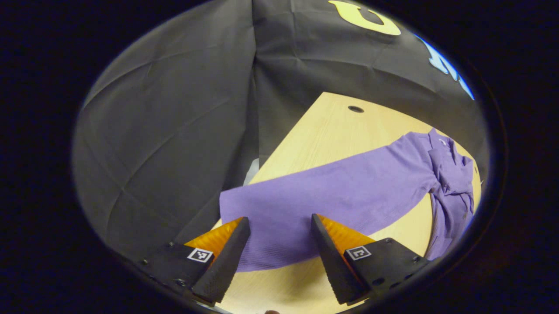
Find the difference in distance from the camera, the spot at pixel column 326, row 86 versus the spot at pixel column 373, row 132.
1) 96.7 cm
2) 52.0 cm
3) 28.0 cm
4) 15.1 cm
3
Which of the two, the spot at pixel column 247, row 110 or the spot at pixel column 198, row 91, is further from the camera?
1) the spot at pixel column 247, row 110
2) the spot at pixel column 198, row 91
1
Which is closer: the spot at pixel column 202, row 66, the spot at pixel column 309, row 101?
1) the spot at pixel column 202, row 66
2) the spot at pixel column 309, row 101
1
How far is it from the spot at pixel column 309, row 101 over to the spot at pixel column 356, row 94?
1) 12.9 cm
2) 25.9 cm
2
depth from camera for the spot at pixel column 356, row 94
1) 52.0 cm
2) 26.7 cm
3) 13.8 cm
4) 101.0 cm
1
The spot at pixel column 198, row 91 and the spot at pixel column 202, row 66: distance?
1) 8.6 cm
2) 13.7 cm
2
